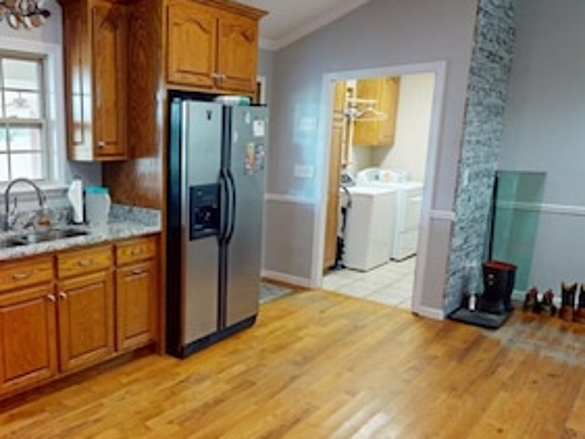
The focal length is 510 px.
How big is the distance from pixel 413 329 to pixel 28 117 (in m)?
3.14

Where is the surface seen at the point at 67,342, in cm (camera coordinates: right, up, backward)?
(-125, -69, -258)

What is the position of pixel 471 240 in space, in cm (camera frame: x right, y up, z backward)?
(135, -18, -469)

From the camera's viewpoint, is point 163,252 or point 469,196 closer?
point 163,252

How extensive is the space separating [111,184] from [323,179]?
207 centimetres

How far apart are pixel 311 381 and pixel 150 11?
2.38 meters

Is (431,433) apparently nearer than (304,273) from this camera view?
Yes

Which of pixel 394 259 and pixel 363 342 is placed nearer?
pixel 363 342

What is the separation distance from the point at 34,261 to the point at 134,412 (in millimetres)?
956

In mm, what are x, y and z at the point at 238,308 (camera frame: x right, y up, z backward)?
(-415, -643, -3626)

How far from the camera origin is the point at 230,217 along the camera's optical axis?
11.0 ft

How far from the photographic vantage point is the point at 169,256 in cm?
316

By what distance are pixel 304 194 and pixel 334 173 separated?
18.5 inches

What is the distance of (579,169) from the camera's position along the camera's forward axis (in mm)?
4744

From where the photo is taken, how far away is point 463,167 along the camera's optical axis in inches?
166

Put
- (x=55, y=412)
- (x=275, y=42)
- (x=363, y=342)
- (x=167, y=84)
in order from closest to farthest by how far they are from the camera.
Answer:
(x=55, y=412) < (x=167, y=84) < (x=363, y=342) < (x=275, y=42)

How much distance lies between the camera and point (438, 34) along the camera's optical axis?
414cm

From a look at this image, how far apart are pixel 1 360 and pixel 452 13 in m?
3.78

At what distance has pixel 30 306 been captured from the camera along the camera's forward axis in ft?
7.69

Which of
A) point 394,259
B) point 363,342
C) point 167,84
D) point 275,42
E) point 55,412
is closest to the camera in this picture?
point 55,412

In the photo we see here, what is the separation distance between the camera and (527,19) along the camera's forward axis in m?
4.75

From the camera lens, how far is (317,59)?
464cm

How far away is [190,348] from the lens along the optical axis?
3251 mm
